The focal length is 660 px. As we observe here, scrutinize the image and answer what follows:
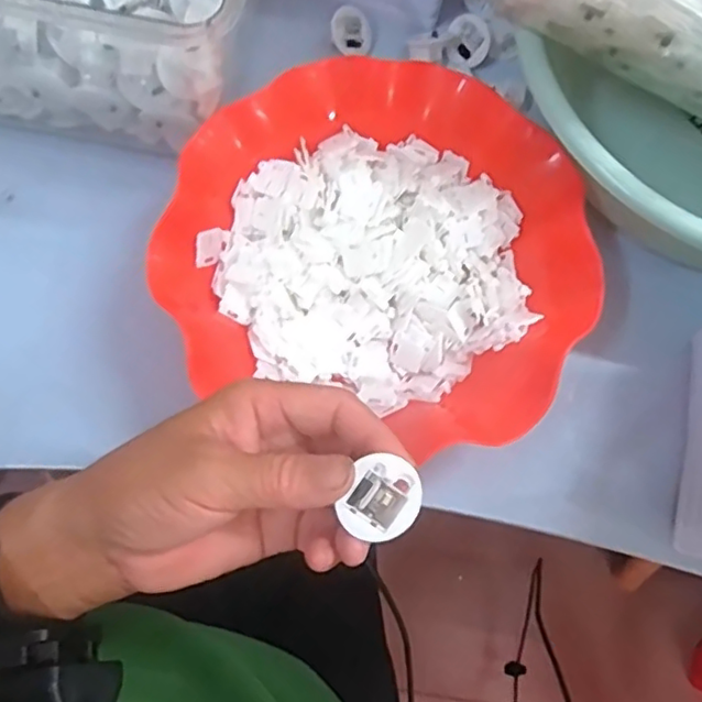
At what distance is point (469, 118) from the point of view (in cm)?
37.9

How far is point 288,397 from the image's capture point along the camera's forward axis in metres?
0.268

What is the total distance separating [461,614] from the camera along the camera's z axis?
102.5 cm

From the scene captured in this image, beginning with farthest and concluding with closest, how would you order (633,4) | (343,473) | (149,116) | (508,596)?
(508,596), (149,116), (633,4), (343,473)

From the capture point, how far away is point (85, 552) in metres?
0.254

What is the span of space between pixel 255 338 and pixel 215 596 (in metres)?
0.280

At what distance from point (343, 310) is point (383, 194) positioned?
0.232ft

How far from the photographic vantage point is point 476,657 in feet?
3.309

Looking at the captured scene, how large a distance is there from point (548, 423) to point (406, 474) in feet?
0.556

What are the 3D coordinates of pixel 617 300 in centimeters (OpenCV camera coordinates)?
(16.4, -3.1, 40.6)

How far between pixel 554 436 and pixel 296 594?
0.286 m

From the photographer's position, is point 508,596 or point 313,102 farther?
point 508,596

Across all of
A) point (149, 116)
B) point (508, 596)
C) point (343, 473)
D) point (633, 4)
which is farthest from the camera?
point (508, 596)

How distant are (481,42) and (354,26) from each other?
3.37 inches

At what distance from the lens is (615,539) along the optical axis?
14.50 inches

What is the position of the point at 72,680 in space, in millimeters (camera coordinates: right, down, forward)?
(-106, 126, 252)

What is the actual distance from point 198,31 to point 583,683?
3.408ft

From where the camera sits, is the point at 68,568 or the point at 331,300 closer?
the point at 68,568

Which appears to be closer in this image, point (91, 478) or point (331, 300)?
point (91, 478)

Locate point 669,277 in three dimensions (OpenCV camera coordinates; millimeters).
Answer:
(197, -45, 409)

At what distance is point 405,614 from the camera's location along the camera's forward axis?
1.013 metres

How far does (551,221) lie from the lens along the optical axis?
1.195ft

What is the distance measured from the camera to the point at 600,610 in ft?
3.271
